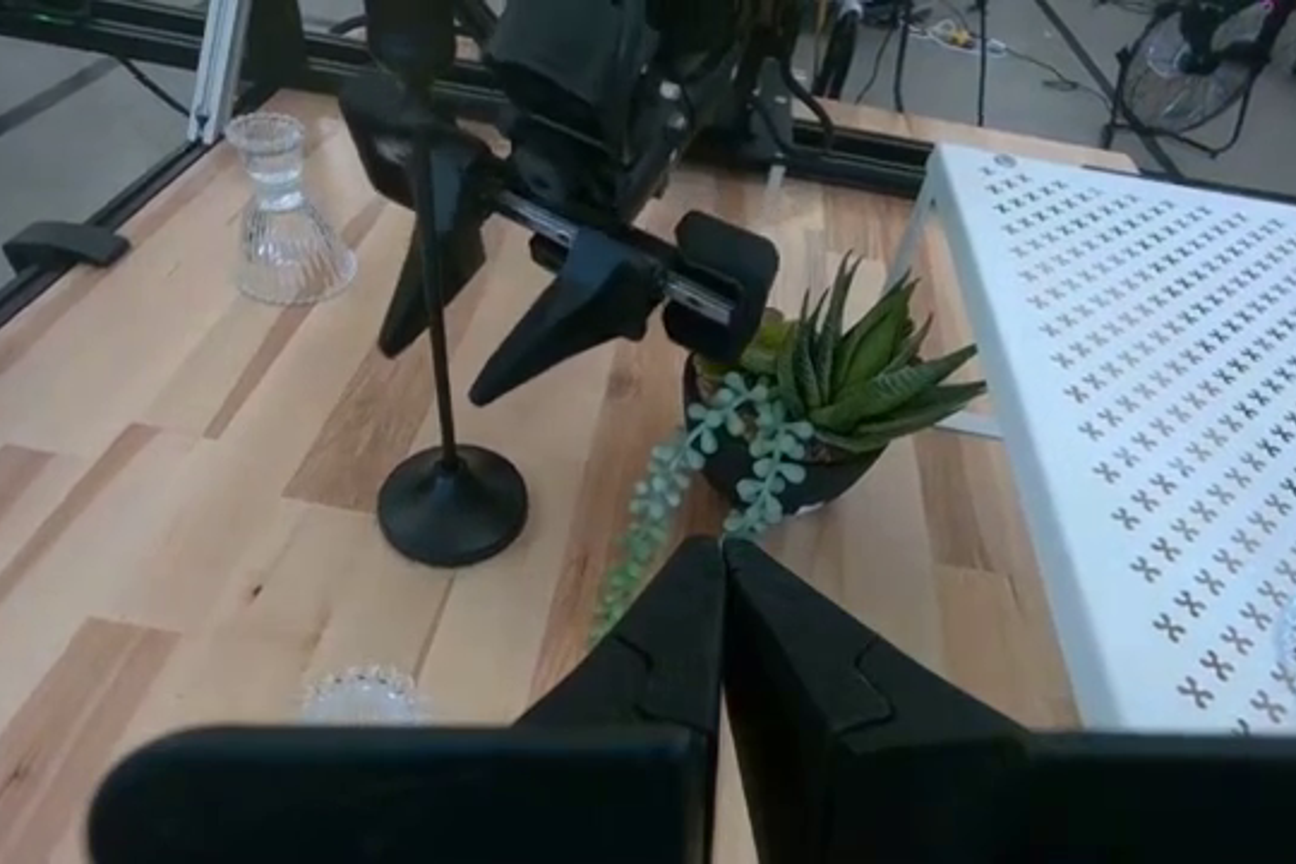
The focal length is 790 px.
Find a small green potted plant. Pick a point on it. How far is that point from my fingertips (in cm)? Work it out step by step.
Where the fingertips would meet: at (723, 571), depth ≈ 10.9 cm
Small green potted plant: at (798, 411), depth ≈ 32.6 cm
Forward = object depth - fingertip depth = 32.6 - 10.9 = 21.7 cm
Right of the fingertips ≈ 5.2 cm
Down from the fingertips ≈ -3.0 cm
Distance = sqrt(forward^2 + right^2 + down^2) = sqrt(21.7^2 + 5.2^2 + (-3.0)^2) = 22.5 cm
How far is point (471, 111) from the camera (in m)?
0.626
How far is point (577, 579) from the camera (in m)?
0.344
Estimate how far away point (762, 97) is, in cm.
62.2
